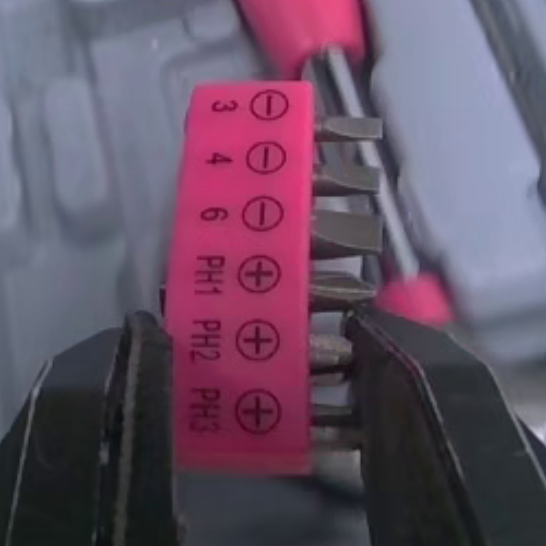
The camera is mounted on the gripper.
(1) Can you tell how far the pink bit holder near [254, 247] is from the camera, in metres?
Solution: 0.102
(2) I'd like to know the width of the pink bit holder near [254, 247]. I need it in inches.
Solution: 0.7
